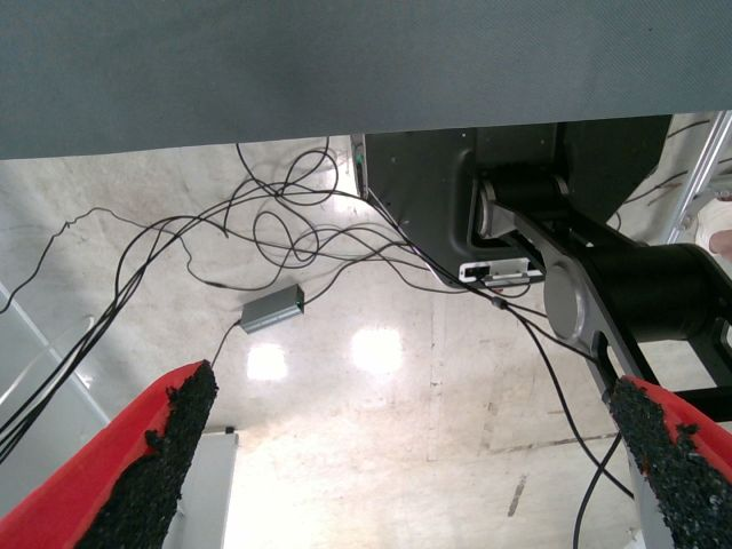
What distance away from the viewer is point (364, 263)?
141.4cm

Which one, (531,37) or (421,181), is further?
(421,181)

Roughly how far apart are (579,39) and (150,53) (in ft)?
0.636

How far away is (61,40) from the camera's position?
0.186m

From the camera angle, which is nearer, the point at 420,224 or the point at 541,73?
the point at 541,73

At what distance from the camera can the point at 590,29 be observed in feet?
0.663

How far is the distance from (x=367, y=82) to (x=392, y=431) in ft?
6.761

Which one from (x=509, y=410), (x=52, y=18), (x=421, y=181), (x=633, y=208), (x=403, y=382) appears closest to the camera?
(x=52, y=18)

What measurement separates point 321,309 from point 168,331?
54.3 cm

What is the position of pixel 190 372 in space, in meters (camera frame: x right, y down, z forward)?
(-0.035, 0.018, 0.085)

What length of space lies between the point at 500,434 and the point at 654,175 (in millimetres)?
1416

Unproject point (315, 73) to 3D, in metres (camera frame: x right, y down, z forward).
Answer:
(-0.027, -0.095, 0.204)

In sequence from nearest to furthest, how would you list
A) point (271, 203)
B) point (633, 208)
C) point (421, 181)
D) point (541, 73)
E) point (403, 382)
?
1. point (541, 73)
2. point (421, 181)
3. point (271, 203)
4. point (633, 208)
5. point (403, 382)

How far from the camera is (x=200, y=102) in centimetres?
20.7

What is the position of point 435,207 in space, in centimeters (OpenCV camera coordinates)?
(12.8, -15.0, 93.3)

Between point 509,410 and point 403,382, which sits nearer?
point 403,382

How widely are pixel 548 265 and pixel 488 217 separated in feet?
0.888

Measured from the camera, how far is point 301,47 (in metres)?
0.196

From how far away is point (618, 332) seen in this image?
46.4cm

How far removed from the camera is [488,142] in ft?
2.875

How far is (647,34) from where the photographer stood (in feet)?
0.675

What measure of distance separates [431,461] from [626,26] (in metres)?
2.394

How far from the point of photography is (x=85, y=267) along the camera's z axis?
1.331 m
